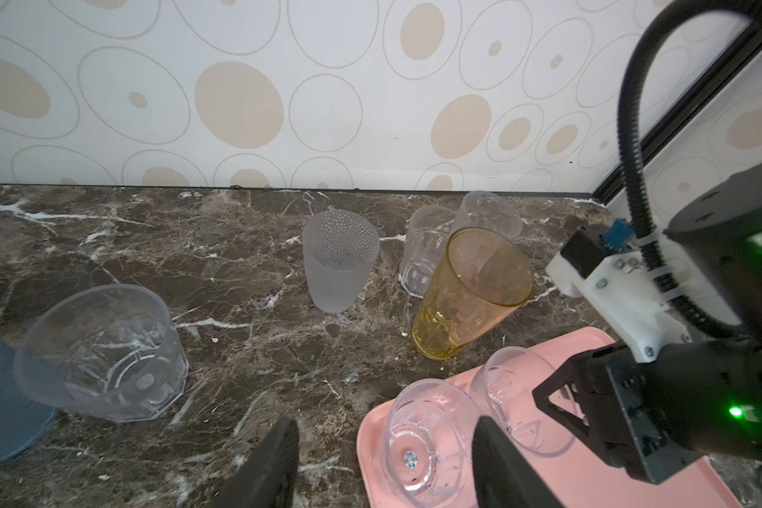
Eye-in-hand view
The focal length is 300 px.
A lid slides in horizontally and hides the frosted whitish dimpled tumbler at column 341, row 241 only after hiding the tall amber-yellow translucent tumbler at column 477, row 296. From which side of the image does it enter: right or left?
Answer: right
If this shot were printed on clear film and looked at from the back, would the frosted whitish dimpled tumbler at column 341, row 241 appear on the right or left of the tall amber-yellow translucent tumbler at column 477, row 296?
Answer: right
